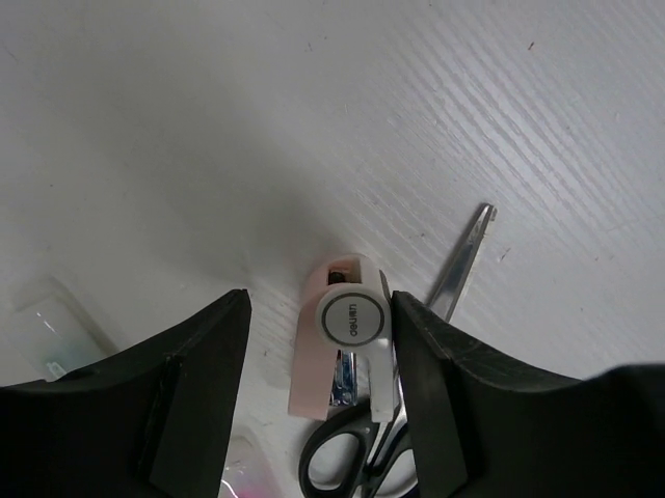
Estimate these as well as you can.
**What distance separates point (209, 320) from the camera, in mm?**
110 mm

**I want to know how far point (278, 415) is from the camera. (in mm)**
181 mm

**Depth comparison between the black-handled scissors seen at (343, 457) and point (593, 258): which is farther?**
the black-handled scissors seen at (343, 457)

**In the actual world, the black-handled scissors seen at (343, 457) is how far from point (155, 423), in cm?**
14.1 cm

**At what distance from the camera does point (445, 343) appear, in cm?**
9.3 cm

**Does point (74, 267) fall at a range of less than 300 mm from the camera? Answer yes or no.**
yes

